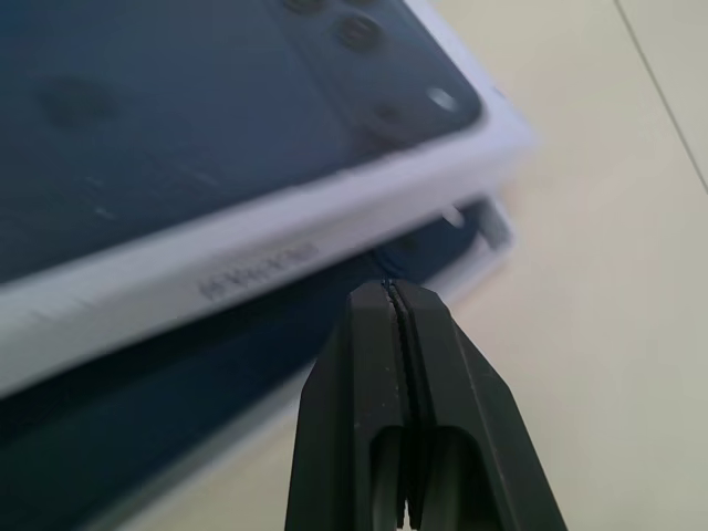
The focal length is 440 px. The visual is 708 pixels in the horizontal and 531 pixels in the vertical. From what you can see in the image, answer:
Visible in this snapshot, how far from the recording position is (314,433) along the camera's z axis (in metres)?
0.059

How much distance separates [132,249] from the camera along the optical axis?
8.2cm

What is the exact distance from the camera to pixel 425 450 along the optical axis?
0.060 m

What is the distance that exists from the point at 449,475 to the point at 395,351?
2.0 centimetres

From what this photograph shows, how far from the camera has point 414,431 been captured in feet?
0.202

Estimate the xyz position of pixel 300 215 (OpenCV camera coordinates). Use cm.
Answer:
(-1.0, -1.1, 9.3)

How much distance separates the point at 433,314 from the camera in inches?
2.94

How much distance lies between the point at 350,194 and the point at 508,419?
57mm

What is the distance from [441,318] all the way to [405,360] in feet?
0.034

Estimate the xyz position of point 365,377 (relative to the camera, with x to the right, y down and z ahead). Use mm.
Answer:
(3, 16, 63)

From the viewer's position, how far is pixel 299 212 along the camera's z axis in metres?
0.093

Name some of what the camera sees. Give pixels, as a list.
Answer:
- phone (166, 409)

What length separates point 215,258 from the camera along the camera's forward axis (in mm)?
87

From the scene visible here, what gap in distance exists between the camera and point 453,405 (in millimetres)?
61
